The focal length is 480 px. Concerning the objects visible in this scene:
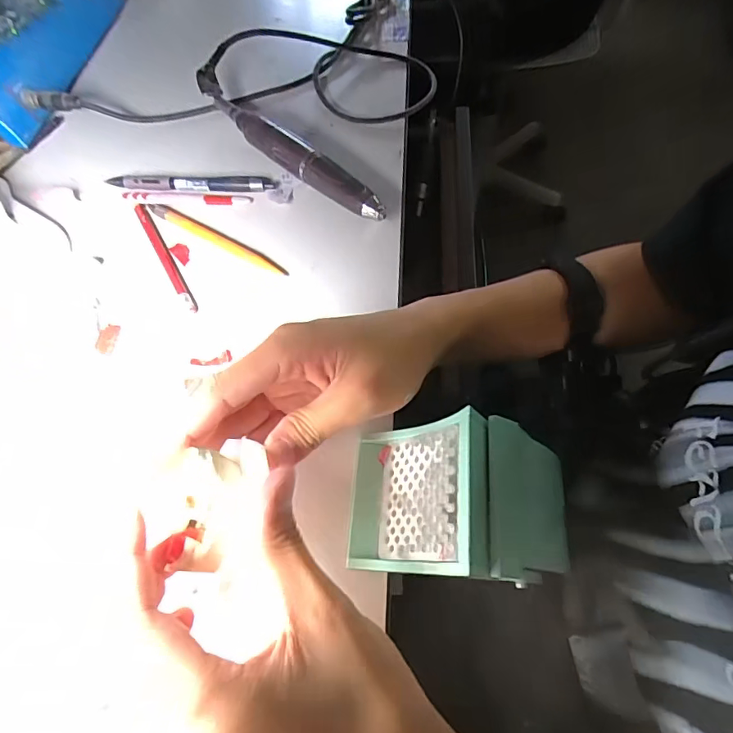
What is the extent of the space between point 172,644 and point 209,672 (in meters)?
0.015

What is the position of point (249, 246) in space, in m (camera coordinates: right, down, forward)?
(-0.091, -0.093, 0.372)

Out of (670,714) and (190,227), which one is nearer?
(670,714)

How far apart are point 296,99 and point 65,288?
10.30 inches

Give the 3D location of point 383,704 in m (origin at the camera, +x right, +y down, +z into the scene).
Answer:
(0.006, 0.121, 0.171)

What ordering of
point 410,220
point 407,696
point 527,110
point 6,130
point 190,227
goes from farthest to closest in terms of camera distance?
1. point 527,110
2. point 410,220
3. point 6,130
4. point 190,227
5. point 407,696

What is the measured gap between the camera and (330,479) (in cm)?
29.4

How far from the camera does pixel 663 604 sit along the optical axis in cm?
27.7

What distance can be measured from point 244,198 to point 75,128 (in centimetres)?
20.2

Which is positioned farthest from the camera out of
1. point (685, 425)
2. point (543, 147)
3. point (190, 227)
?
point (543, 147)

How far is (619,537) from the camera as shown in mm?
314

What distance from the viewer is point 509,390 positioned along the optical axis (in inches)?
15.81

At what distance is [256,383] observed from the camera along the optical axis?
0.225 m

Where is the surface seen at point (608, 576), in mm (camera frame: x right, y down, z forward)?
(157, 136, 304)

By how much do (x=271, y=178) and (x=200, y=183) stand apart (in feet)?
0.190

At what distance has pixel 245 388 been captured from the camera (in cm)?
22.2

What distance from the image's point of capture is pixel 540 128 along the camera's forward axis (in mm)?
1599

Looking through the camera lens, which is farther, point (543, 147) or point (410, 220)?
point (543, 147)

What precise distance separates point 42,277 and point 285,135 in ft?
0.722

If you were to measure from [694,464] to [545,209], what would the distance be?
4.303ft

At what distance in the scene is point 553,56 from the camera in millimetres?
1040

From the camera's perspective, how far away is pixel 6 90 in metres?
0.426

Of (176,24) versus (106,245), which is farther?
(176,24)
